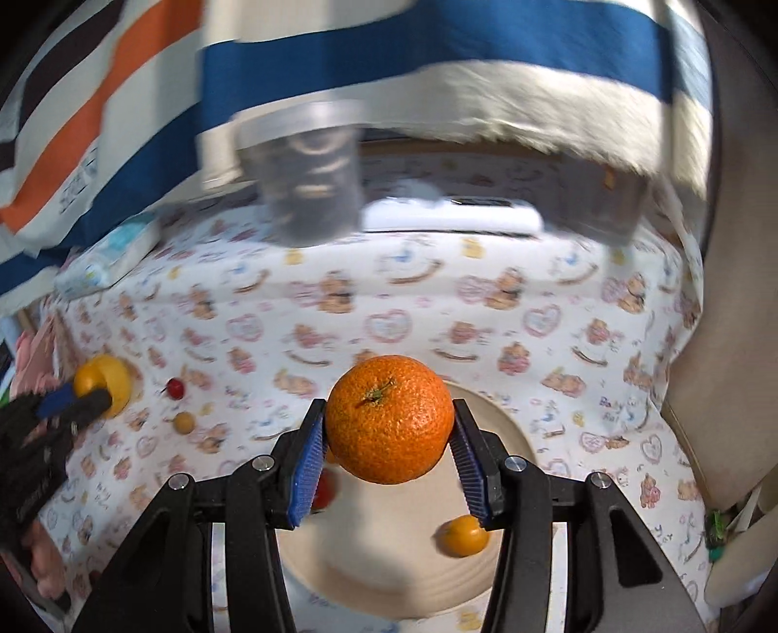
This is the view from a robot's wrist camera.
Q: Would you mind estimating how wide the orange at column 390, row 409 is?
a: 46 mm
b: 73 mm
A: a
Q: Estimate the distance from the camera to the striped cloth at column 536, row 91.
a: 205 mm
b: 114 mm
A: b
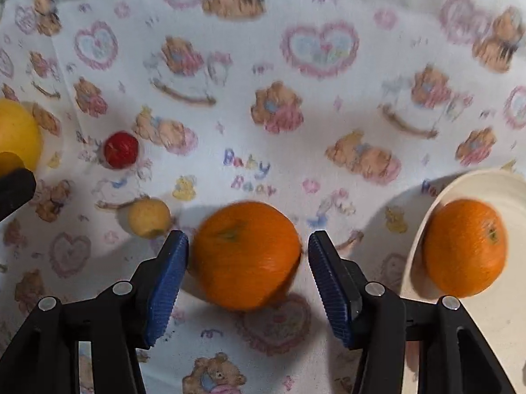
Q: Estimate the distance from the camera to the red cherry at column 120, row 146.
a: 272 mm
b: 104 mm
c: 168 mm
A: c
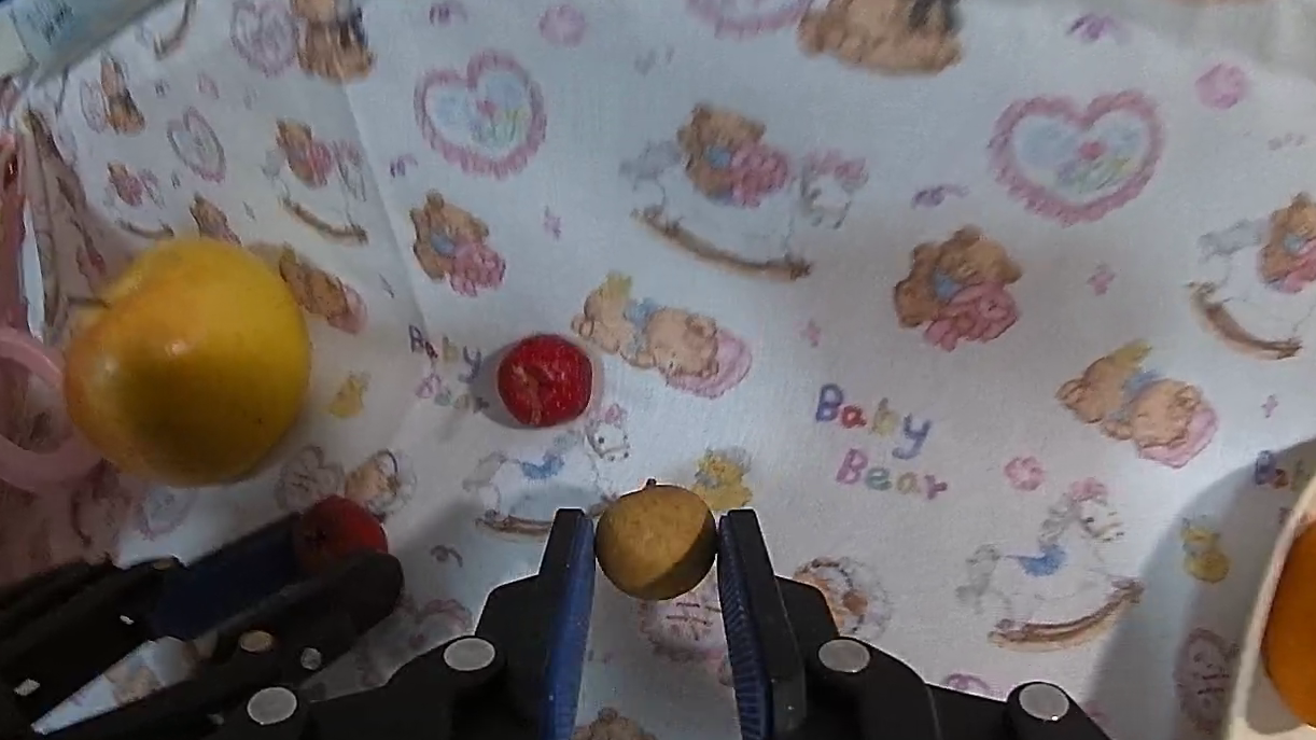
Q: Estimate the distance from the camera to the small tan fruit at column 657, row 533.
a: 467 mm
b: 63 mm
c: 122 mm
d: 239 mm
A: c
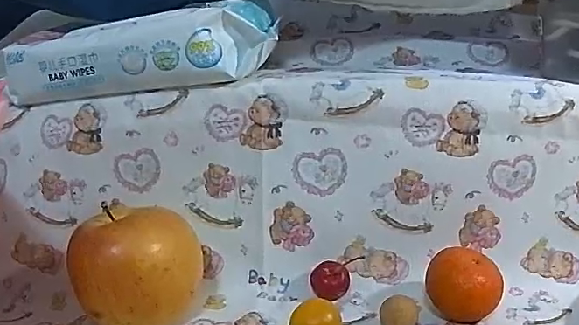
Q: Estimate the distance from the camera to the smaller orange at column 462, row 278.
a: 200 mm
b: 126 mm
c: 317 mm
A: c
